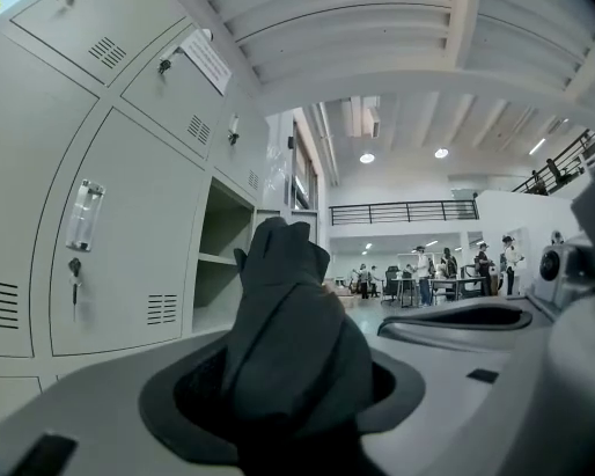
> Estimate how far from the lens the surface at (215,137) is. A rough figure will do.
Estimated at 0.43 m.
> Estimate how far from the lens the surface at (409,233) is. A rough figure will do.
Estimated at 5.26 m.
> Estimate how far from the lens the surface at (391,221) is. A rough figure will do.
Estimated at 5.52 m.
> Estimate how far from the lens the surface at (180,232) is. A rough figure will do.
Estimated at 0.33 m.
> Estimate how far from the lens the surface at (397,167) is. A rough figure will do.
Estimated at 5.54 m.
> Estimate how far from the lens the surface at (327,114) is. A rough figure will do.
Estimated at 4.12 m.
